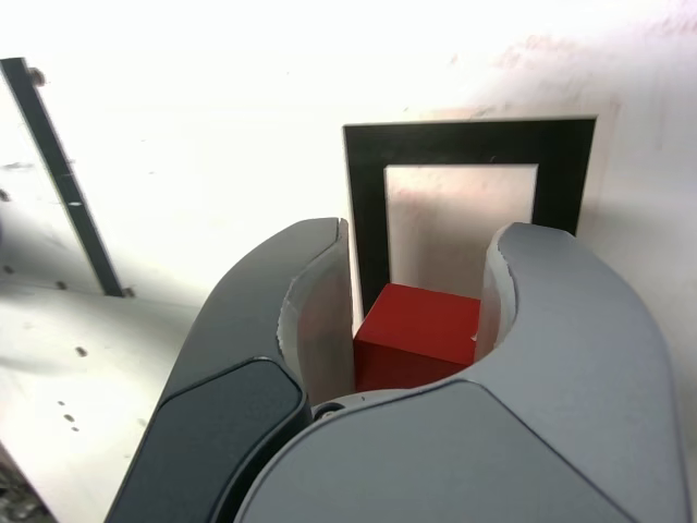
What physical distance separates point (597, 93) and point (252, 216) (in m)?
0.16

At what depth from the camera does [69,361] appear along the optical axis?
0.36 m

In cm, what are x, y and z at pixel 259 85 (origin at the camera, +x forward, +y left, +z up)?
(18.6, 3.8, 7.8)

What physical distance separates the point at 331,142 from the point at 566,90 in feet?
0.31

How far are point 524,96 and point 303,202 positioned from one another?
106 millimetres

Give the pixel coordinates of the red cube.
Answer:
(420, 337)

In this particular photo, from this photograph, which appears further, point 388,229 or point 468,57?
point 388,229

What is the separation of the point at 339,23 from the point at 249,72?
0.05 meters

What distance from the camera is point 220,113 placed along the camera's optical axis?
0.20 meters

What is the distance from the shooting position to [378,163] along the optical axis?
187mm

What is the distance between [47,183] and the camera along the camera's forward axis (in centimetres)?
25.9

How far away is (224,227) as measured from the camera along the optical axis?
23.2 cm

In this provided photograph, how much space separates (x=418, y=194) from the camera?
188 mm

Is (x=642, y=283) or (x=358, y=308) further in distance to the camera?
(x=358, y=308)

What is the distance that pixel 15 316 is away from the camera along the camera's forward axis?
0.35 m

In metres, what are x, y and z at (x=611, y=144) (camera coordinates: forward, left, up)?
(0.155, -0.098, 0.043)

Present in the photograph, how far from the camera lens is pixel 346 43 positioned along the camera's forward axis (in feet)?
0.55
